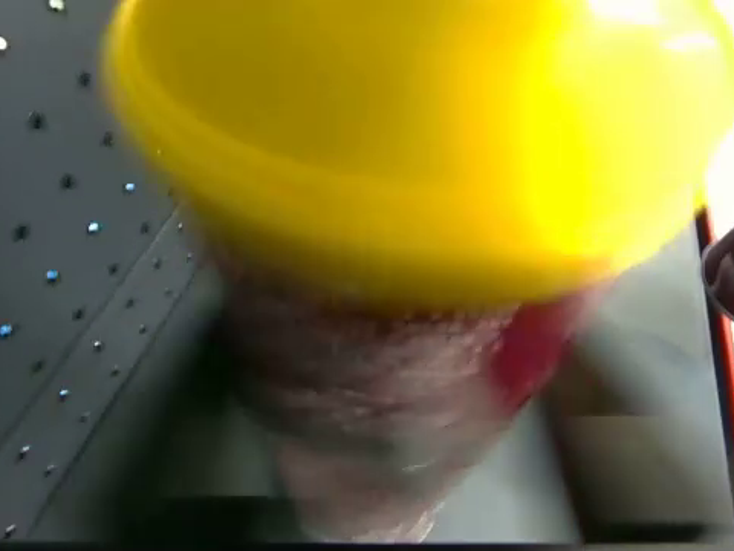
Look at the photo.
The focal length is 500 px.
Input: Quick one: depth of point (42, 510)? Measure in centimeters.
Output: 21.0 cm
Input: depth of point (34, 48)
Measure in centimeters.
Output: 15.0 cm
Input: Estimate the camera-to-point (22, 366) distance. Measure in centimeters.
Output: 18.2 cm
